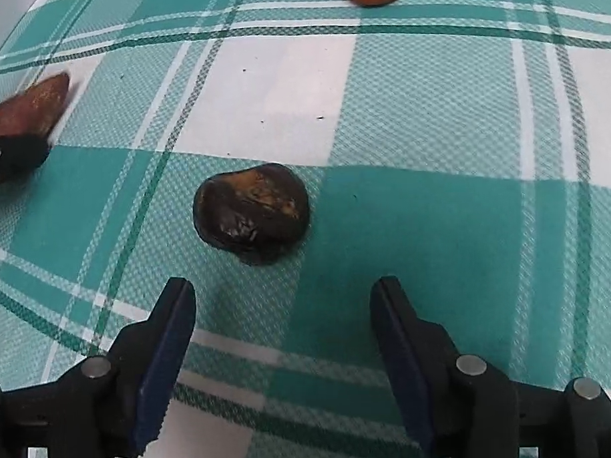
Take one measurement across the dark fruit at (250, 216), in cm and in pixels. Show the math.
True size ≈ 4.0 cm
Edge pixels: (196, 229), (309, 204)
Size in the image = √((309 - 196)² + (229 - 204)²) = 116 px
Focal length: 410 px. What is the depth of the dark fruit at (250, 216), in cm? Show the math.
Distance = focal length · true size / size in the image = 410 · 4.0 / 116 = 14.1 cm
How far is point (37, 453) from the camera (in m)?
0.131
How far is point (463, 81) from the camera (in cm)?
15.8
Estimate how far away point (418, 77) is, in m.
0.166
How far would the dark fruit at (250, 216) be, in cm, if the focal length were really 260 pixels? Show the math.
Distance = focal length · true size / size in the image = 260 · 4.0 / 116 = 9.0 cm
